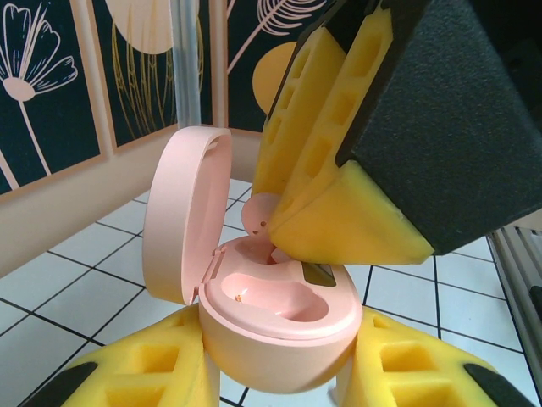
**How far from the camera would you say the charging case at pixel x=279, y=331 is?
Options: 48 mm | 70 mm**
70 mm

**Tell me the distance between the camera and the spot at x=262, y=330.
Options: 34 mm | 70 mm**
70 mm

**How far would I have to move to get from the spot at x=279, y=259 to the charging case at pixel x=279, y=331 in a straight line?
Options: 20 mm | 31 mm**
31 mm

